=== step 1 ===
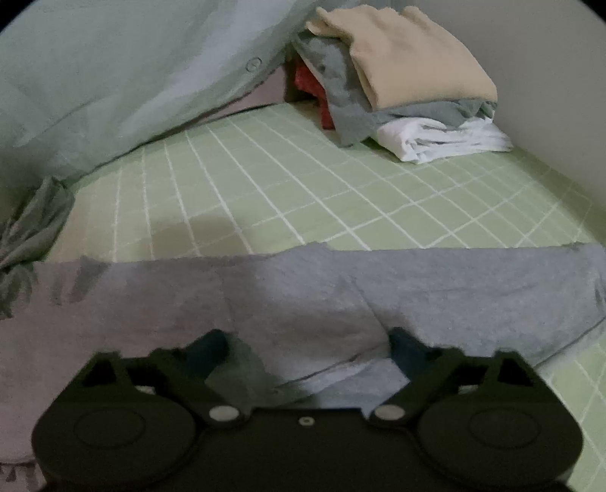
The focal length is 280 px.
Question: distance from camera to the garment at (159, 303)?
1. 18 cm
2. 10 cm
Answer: 1

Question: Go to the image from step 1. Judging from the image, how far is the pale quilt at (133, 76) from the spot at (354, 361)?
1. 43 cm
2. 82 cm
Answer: 1

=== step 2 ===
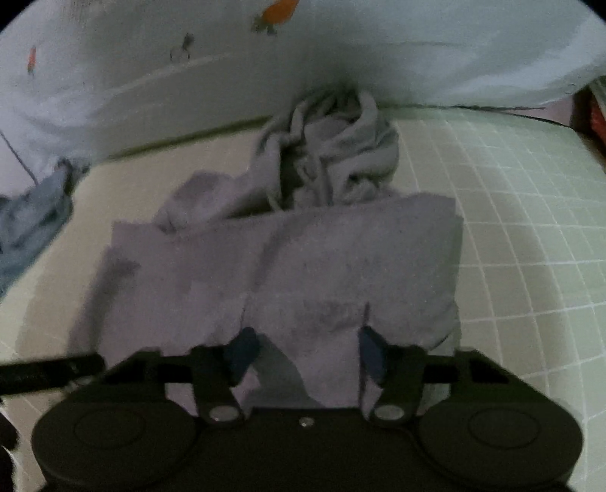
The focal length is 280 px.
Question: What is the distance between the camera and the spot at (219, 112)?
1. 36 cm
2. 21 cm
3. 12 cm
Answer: 1

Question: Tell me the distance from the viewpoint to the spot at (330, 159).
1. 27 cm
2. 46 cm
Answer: 1

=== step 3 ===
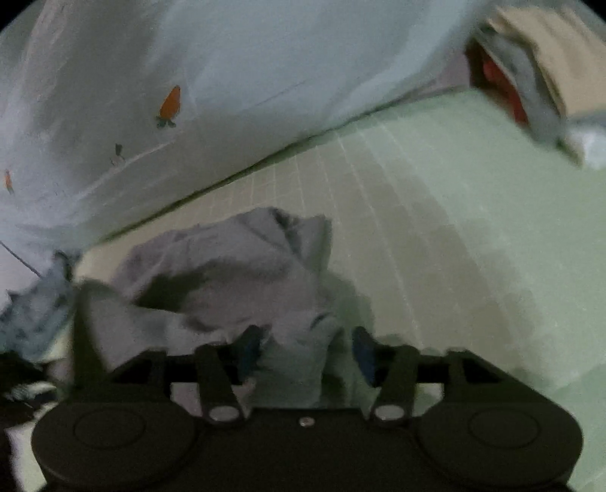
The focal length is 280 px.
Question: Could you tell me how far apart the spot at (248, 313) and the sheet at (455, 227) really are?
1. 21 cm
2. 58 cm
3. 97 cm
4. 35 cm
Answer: 1

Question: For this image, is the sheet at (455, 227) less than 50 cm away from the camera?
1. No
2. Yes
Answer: 2

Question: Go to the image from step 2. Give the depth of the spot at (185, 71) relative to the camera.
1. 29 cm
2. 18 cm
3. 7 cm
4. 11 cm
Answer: 1

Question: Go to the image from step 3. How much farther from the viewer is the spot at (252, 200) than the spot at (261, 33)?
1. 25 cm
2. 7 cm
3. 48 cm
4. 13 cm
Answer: 4

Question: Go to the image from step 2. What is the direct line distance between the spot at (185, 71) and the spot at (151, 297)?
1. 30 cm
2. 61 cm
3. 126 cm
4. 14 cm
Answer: 1

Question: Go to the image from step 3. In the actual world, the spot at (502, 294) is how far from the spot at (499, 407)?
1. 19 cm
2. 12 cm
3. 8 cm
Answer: 1

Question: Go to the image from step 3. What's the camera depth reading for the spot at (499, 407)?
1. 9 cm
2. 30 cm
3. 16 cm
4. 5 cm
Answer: 4

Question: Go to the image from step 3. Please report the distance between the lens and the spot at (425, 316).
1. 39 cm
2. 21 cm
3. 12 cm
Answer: 2

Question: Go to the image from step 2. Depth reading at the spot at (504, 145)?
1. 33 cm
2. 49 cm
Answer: 1

